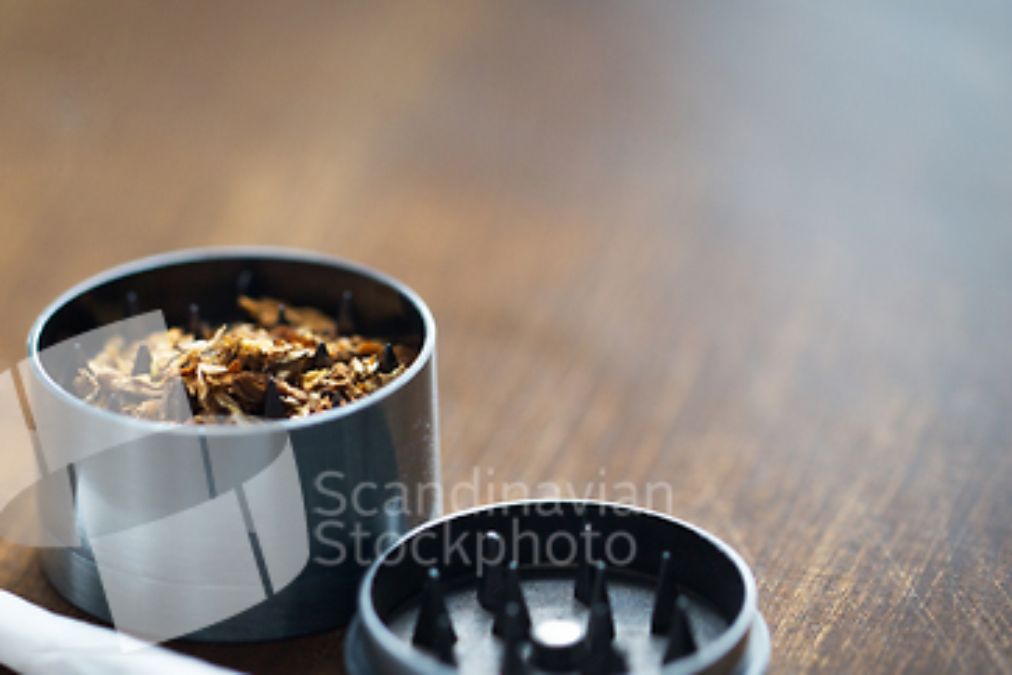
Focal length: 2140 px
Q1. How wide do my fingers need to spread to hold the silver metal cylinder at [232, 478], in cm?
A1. 5.1 cm

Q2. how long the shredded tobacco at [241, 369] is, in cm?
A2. 4.4 cm

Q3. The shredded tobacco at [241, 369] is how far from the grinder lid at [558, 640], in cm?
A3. 5.7 cm

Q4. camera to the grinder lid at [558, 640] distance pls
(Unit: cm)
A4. 25.0 cm

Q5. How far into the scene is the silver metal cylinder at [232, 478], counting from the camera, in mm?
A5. 254 mm

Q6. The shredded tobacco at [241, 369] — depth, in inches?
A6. 10.9 in

